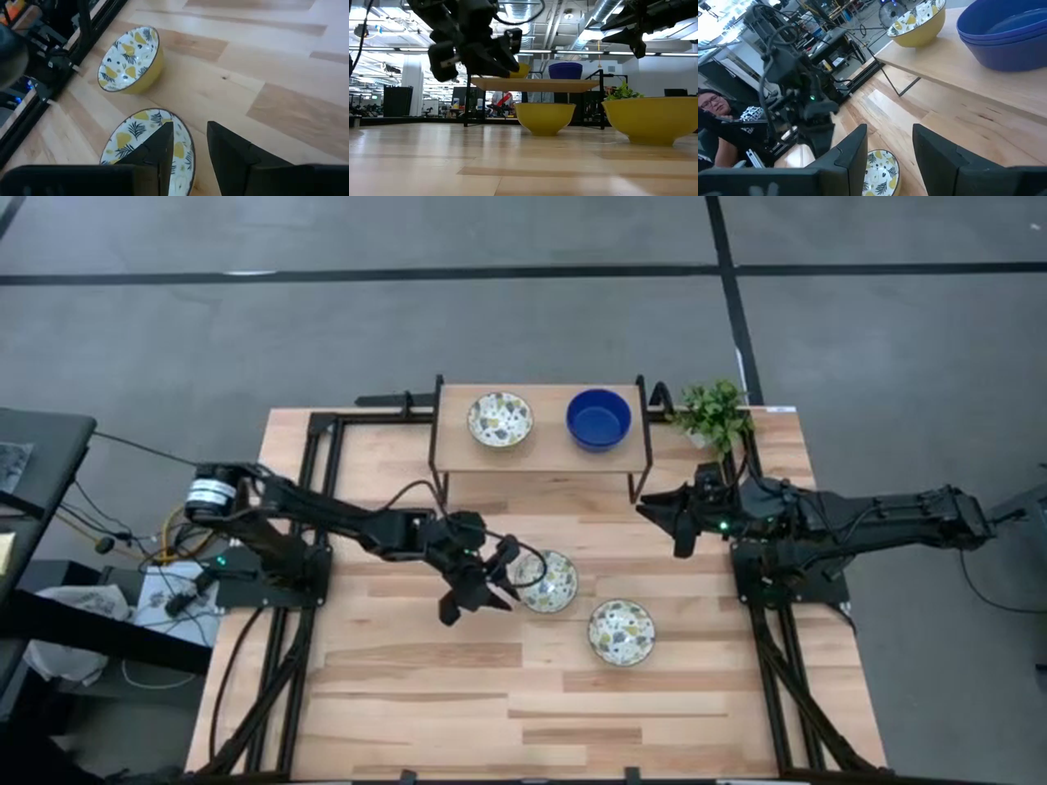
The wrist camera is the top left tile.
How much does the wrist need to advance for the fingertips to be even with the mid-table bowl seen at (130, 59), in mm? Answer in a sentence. The gripper's remaining advance to be level with the mid-table bowl seen at (130, 59) is 233 millimetres.
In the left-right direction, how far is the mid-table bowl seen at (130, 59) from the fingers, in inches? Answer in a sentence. The side-to-side move that centers the gripper on the mid-table bowl seen at (130, 59) is 3.6 inches left.
